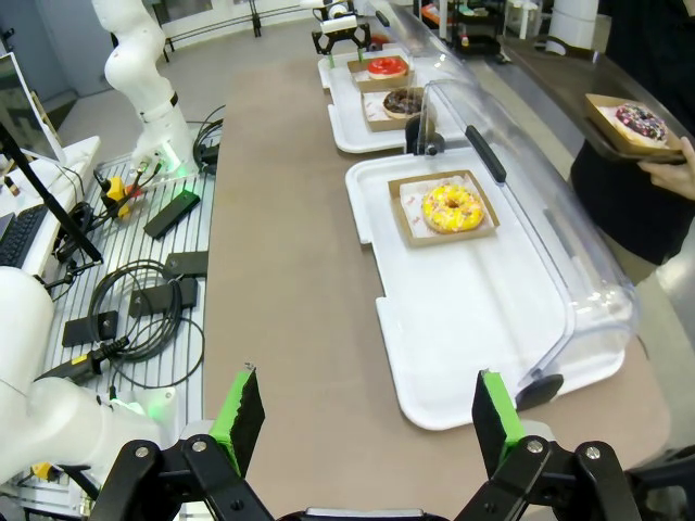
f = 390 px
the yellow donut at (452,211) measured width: 9 centimetres
